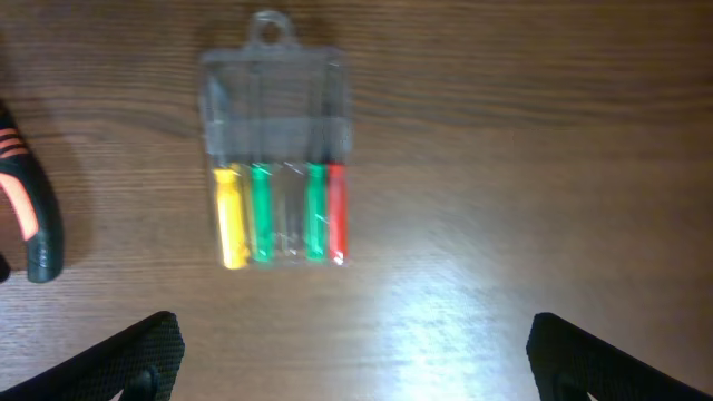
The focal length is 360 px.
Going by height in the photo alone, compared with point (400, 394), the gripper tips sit higher.
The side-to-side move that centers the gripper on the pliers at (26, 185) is 16.5 cm to the left.
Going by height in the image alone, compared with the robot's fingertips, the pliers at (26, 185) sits higher.
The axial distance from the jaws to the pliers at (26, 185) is 9.4 cm.
